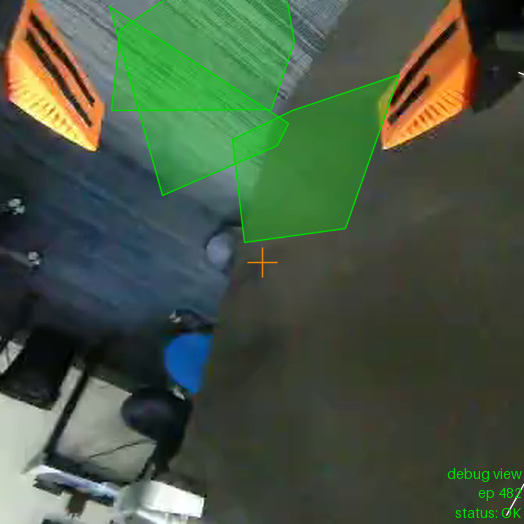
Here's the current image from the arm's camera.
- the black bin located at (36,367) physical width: 0.31 metres
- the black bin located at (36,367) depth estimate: 2.31 metres
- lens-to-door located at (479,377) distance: 0.16 metres
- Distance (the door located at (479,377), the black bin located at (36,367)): 2.71 metres
